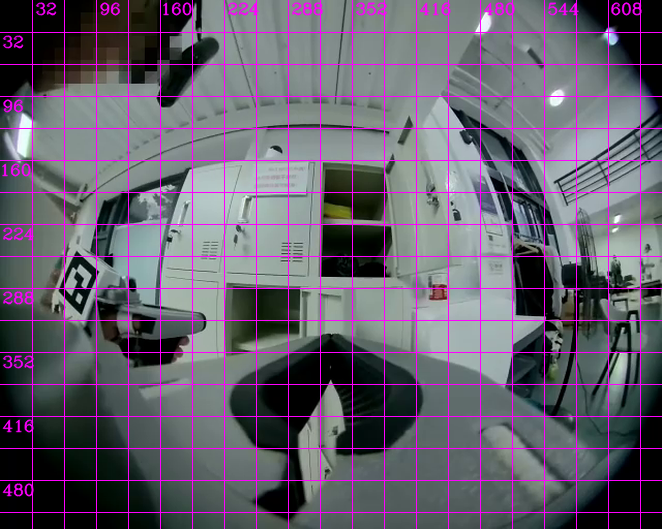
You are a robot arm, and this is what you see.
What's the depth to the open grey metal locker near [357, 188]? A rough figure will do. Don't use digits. six hundred sixty-three millimetres
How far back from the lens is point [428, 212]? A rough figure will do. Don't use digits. three hundred five millimetres
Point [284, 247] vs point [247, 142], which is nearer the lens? point [284, 247]
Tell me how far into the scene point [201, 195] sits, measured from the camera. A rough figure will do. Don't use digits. four hundred seventy-five millimetres
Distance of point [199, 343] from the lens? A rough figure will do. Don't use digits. three hundred eighty-six millimetres
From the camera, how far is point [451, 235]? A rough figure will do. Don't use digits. two hundred thirty-five millimetres
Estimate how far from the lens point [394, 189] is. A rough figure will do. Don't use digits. four hundred eighty-six millimetres
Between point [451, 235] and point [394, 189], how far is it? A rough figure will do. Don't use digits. three hundred twenty millimetres
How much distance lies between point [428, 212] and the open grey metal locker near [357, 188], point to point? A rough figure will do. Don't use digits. four hundred thirty-one millimetres
